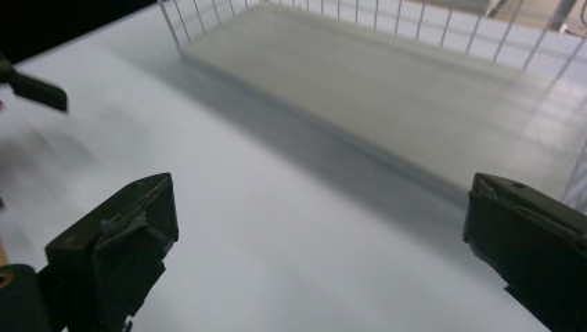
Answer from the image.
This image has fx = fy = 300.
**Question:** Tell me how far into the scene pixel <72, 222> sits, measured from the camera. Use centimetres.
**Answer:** Depth: 23.1 cm.

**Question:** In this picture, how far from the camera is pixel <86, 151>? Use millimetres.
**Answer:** The camera is 281 mm from pixel <86, 151>.

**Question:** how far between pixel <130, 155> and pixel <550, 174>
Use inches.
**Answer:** About 12.7 in, straight-line.

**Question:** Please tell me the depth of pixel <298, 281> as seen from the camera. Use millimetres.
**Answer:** Approximately 184 mm.

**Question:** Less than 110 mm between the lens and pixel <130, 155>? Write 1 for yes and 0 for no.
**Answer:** 0

